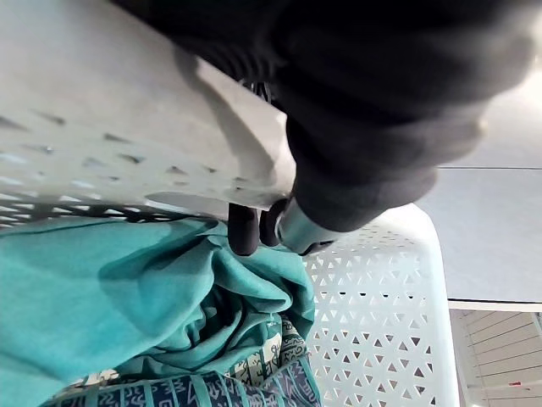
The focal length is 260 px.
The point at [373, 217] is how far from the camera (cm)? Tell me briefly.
From the lens, the point at [373, 217] is about 7.0cm away.

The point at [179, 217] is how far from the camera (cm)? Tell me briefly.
From the lens, the point at [179, 217] is about 13.3cm away.

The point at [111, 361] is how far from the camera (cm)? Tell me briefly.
From the lens, the point at [111, 361] is about 12.5cm away.

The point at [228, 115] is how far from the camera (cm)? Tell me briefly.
From the lens, the point at [228, 115] is about 6.4cm away.

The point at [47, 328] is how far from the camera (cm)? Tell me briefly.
From the lens, the point at [47, 328] is about 10.9cm away.

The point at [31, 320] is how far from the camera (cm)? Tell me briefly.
From the lens, the point at [31, 320] is about 10.5cm away.

